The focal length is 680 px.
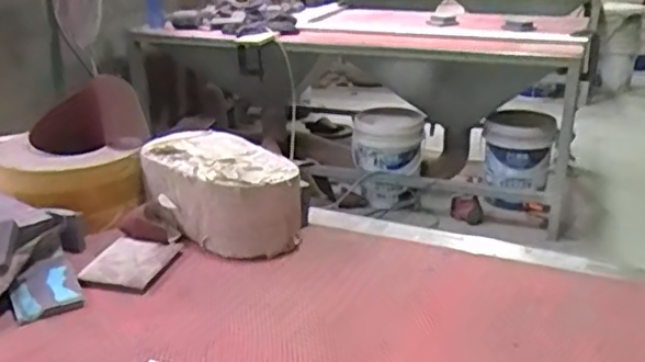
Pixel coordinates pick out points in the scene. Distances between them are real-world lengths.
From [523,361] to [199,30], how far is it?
2224 mm

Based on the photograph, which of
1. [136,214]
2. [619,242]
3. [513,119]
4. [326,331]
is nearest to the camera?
[326,331]

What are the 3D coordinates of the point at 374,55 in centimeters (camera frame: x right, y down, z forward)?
(20.4, -49.1, 264.0)

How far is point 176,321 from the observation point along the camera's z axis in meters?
0.824

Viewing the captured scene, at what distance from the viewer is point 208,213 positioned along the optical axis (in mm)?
966

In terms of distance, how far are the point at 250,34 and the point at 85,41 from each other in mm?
602

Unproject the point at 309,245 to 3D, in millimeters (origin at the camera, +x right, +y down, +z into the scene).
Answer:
(-19, 95, 996)

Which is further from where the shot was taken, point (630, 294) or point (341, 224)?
point (341, 224)

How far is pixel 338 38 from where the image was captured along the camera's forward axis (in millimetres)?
2615

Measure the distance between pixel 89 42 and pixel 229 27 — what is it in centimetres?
52.2

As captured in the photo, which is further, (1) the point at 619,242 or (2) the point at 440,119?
(2) the point at 440,119

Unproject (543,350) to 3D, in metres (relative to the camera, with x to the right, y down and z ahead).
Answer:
(0.245, 0.188, 0.749)

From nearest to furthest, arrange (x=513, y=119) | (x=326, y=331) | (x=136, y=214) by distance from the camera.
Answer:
(x=326, y=331) < (x=136, y=214) < (x=513, y=119)

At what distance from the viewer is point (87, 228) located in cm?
100.1

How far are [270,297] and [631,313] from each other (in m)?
0.442

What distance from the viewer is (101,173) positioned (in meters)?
1.064

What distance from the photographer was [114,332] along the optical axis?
2.630ft

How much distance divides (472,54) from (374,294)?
189.5cm

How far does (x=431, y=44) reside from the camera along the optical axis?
256.5 centimetres

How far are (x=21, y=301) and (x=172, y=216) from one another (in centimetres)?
25.1

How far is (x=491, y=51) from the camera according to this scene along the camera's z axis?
8.180ft

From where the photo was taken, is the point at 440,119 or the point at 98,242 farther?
the point at 440,119

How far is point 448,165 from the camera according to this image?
111.76 inches
